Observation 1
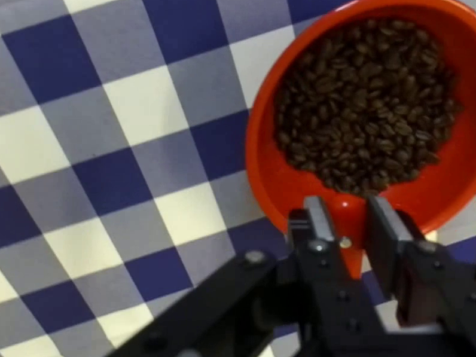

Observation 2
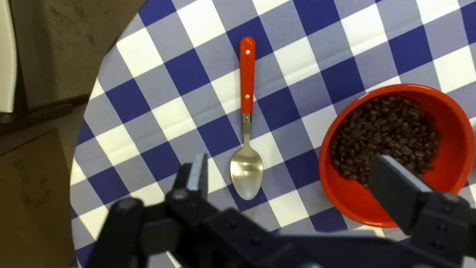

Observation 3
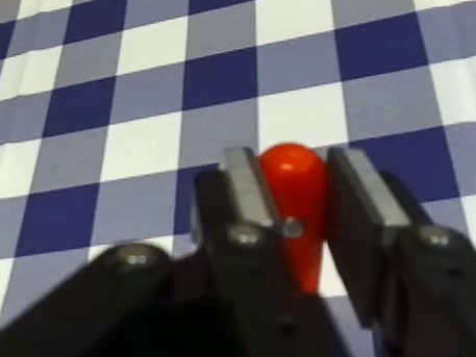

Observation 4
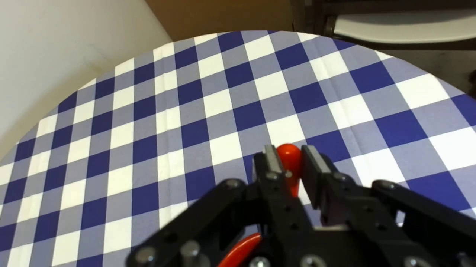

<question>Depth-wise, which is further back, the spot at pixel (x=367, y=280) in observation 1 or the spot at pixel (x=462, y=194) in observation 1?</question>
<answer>the spot at pixel (x=367, y=280) in observation 1</answer>
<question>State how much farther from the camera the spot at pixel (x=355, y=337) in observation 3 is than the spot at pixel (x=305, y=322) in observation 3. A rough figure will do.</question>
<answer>21 centimeters</answer>
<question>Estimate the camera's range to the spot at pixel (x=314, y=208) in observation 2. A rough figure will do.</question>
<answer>40 centimeters</answer>
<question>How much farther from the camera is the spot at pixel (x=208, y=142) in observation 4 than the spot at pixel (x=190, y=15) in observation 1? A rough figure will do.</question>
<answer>14 centimeters</answer>
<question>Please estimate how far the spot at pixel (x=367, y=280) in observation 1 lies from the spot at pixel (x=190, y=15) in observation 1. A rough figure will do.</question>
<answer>25 centimeters</answer>
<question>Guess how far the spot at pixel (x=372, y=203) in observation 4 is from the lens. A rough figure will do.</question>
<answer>10 centimeters</answer>
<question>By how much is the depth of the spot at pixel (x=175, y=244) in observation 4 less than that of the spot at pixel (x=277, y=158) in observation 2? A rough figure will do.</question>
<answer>29 centimeters</answer>
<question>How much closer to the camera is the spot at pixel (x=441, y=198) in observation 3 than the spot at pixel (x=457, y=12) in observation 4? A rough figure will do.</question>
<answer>37 centimeters</answer>
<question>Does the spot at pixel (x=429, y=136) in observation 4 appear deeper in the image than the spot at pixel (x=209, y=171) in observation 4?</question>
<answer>no</answer>
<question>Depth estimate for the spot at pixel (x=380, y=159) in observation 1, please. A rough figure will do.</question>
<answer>30 centimeters</answer>
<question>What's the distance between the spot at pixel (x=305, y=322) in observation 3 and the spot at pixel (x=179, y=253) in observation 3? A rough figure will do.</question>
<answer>26 centimeters</answer>
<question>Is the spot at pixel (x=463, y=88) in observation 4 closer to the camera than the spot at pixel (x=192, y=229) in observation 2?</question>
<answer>no</answer>
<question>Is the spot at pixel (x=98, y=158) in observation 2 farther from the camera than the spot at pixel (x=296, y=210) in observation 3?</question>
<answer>yes</answer>
